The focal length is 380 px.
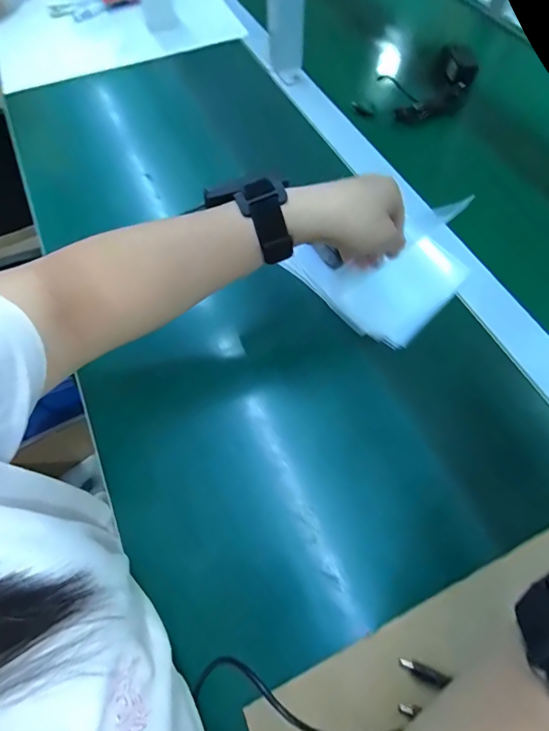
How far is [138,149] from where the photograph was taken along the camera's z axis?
0.812 meters

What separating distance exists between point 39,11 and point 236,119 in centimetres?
39.3

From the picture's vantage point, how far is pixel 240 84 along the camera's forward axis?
0.782 metres

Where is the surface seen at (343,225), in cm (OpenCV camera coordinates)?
(5.2, -10.6, 28.9)

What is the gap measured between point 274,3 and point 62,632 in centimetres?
78.8

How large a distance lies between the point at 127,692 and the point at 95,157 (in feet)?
2.879

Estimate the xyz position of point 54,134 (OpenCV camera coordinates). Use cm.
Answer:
(-40.1, -42.0, 69.5)

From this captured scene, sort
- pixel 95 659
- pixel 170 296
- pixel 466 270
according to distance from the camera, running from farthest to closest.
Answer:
pixel 466 270, pixel 170 296, pixel 95 659

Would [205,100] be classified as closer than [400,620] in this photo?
No

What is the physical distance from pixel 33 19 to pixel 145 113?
0.245m

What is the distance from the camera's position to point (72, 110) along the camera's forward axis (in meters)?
0.674

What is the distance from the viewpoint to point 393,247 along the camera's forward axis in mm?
335

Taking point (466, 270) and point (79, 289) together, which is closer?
point (79, 289)

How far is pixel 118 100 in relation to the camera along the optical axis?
69.6 centimetres

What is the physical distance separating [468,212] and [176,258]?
73.8cm

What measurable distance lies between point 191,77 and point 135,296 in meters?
0.665

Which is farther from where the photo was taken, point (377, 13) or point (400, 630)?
point (377, 13)

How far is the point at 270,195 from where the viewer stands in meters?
0.269

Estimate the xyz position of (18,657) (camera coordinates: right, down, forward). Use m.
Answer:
(-0.099, 0.113, 0.147)

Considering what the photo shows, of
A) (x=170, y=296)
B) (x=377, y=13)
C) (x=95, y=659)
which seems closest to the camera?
(x=95, y=659)

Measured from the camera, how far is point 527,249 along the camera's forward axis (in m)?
0.754

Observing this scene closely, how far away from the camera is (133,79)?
67.7 cm

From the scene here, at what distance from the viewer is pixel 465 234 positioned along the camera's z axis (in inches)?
31.69
